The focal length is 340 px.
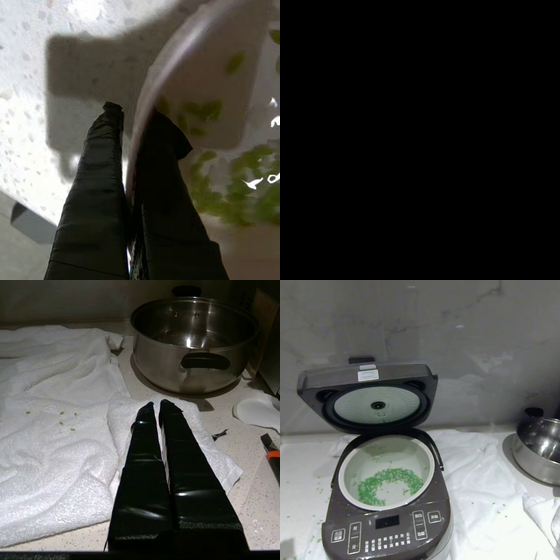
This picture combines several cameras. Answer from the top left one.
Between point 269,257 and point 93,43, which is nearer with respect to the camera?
point 93,43

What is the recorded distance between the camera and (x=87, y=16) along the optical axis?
128 millimetres

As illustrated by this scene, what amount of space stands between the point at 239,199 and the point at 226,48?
7.3 centimetres

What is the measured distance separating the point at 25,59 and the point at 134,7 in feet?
0.159

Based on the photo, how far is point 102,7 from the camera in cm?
12.7

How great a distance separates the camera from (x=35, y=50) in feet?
0.438

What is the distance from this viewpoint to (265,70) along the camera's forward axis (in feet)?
0.450

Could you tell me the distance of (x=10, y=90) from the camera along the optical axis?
14.2 centimetres

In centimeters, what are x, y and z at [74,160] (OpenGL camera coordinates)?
(-3.2, -1.0, -16.1)

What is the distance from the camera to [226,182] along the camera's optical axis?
0.531 ft

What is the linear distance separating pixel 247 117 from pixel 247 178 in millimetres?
31

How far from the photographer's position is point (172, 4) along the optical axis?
12.8 centimetres

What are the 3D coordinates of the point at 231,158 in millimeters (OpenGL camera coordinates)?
(40, -8, -156)

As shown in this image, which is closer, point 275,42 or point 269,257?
point 275,42

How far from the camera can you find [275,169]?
16.0 centimetres

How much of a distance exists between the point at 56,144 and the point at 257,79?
0.090 meters

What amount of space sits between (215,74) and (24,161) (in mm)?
96

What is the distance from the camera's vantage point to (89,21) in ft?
0.423

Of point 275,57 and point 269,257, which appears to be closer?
point 275,57

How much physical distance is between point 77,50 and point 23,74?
0.085 ft

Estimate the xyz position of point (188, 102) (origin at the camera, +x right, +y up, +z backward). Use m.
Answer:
(0.019, 0.015, -0.139)
